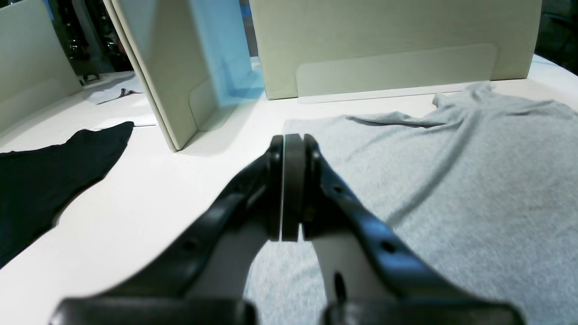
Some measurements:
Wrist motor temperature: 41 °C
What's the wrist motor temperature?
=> 41 °C
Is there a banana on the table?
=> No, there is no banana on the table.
How far from the camera would you say the flat shirt @ (x=451, y=180) is? Measure in cm.
=> Approximately 39.0 cm.
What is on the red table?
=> The table is white; cloths are on it.
Measure the straight-line distance from the surface at (x=30, y=39) to the flat shirt @ (x=451, y=180). Measure in cm.
=> Approximately 177.3 cm.
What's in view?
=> Black gripper, grey cloth, black cloth, white table, beige panels.
